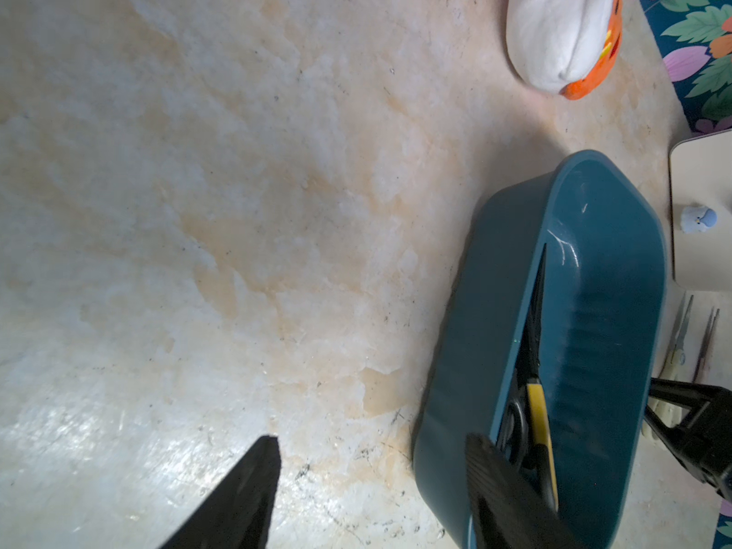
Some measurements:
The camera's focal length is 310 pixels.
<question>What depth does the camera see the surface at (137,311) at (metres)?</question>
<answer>0.138 m</answer>
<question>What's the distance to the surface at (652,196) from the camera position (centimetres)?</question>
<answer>35.2 cm</answer>
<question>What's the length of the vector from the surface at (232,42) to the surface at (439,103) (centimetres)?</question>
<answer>12.6 cm</answer>
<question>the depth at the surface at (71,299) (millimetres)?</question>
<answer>128 mm</answer>
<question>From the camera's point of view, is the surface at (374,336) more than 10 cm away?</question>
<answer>Yes</answer>
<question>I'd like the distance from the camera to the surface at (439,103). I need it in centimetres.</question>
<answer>20.4 cm</answer>
